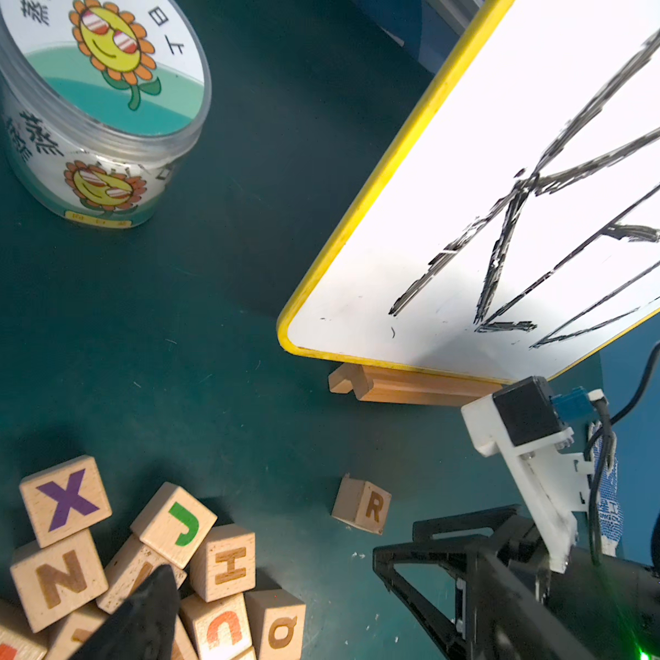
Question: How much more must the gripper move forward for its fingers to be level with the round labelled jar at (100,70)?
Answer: 0.117 meters forward.

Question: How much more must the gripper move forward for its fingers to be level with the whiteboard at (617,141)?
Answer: 0.127 meters forward.

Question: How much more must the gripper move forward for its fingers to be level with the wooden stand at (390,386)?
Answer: 0.162 meters forward.

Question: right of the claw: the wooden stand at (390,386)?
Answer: yes

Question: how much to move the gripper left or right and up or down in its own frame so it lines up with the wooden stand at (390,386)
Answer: It's 0.048 meters right and 0.047 meters down.

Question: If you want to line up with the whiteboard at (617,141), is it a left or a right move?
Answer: My answer: right.

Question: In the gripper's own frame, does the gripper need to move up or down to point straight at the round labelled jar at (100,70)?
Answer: Move up.

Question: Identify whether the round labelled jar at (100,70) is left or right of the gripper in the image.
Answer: Pretty sure it's left.

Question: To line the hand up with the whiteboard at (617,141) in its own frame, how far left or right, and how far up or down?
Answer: Shift 0.133 meters right and 0.095 meters up.

